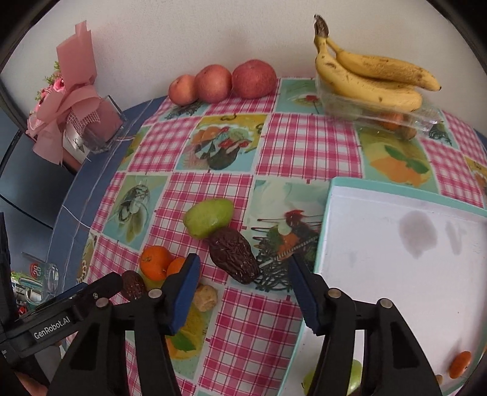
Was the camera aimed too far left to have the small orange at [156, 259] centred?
No.
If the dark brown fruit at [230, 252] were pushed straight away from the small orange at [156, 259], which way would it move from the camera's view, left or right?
Right.
